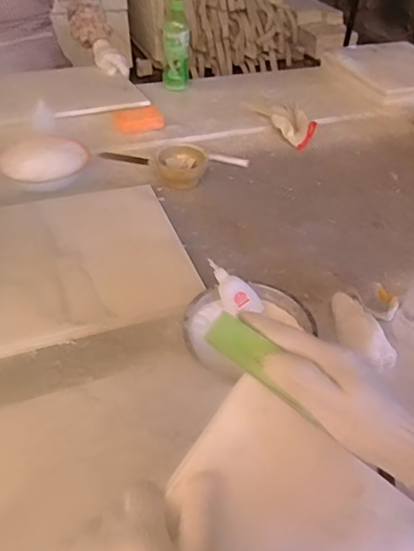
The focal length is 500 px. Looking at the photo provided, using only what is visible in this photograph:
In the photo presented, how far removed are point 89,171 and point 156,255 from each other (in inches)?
9.06

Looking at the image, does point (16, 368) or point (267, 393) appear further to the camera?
point (16, 368)

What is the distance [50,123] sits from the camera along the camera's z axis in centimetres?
97.4

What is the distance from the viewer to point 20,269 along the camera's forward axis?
2.363 ft

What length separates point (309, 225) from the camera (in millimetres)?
881

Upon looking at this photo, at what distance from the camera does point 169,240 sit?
0.788 m

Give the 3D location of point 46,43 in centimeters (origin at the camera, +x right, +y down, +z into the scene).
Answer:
(-42.2, -60.9, 129.1)

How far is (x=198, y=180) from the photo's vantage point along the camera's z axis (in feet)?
2.995

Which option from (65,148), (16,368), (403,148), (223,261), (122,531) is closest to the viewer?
(122,531)

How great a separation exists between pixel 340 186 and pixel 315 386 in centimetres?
68.9

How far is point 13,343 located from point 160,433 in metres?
0.227

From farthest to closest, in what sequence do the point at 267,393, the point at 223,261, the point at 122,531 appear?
the point at 223,261 > the point at 267,393 > the point at 122,531

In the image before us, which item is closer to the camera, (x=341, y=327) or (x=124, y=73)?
(x=341, y=327)

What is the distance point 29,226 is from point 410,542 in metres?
0.640

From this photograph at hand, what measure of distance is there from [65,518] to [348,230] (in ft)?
2.058

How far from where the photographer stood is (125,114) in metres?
1.086

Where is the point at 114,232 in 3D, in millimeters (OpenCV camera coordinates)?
(-145, -68, 785)

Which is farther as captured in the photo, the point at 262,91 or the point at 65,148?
the point at 262,91

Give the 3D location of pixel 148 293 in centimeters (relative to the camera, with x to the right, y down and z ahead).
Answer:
(-8.3, 2.5, 71.8)

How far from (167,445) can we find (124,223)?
37.2 centimetres

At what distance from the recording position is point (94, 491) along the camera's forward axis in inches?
20.31

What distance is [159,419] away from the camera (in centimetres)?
58.1

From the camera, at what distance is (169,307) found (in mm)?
706
